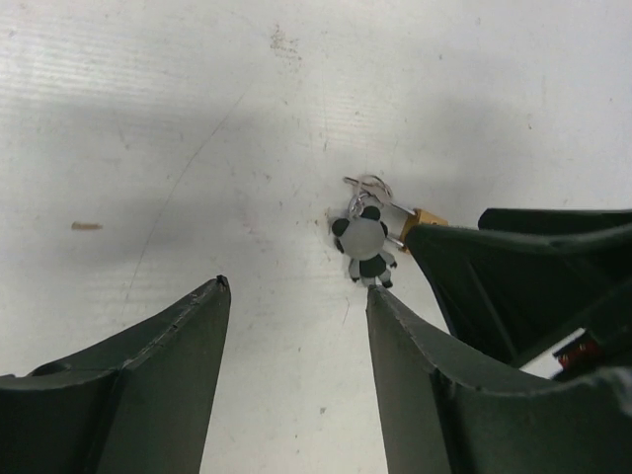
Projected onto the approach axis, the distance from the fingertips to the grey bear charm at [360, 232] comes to 7.6 cm.
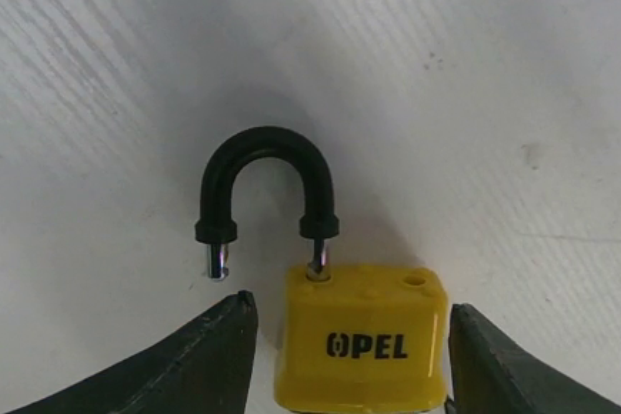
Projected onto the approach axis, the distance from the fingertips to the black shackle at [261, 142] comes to 3.4 cm.
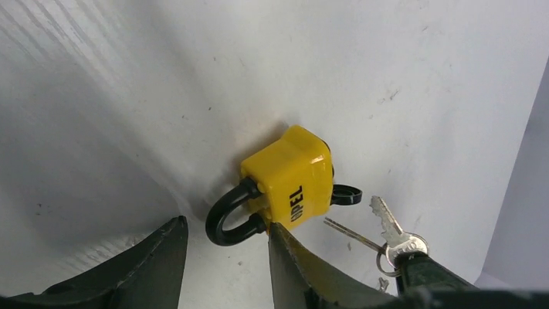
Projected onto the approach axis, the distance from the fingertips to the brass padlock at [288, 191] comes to 1.2 cm.
